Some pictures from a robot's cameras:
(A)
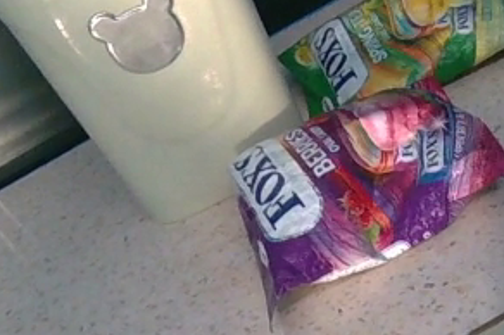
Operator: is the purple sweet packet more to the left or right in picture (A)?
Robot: Right.
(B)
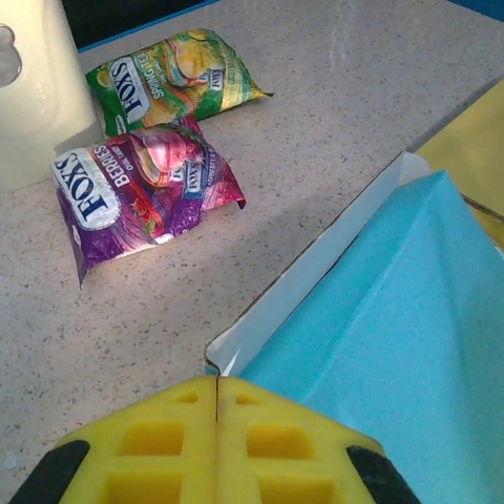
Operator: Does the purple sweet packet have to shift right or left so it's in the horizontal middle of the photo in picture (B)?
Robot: Right.
